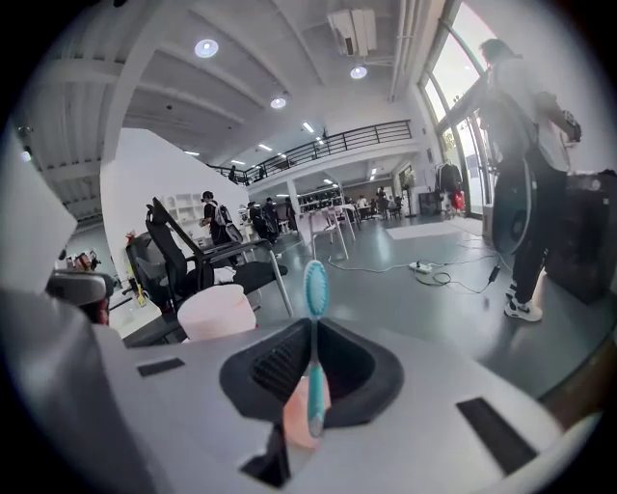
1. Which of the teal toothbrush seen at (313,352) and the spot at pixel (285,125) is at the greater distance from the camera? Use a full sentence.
Between the teal toothbrush seen at (313,352) and the spot at pixel (285,125), the greater distance from the camera belongs to the spot at pixel (285,125).
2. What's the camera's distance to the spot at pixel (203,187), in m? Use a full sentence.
From the lens, the spot at pixel (203,187) is about 3.078m away.
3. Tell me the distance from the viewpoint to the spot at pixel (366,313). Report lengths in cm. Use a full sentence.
The range from the camera to the spot at pixel (366,313) is 95.5cm.
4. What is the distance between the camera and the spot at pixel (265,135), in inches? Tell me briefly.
The spot at pixel (265,135) sits 187.3in from the camera.
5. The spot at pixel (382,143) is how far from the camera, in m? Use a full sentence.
From the lens, the spot at pixel (382,143) is about 4.312m away.
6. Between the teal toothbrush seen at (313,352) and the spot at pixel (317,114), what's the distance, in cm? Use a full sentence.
The 3D distance between the teal toothbrush seen at (313,352) and the spot at pixel (317,114) comes to 646.5cm.
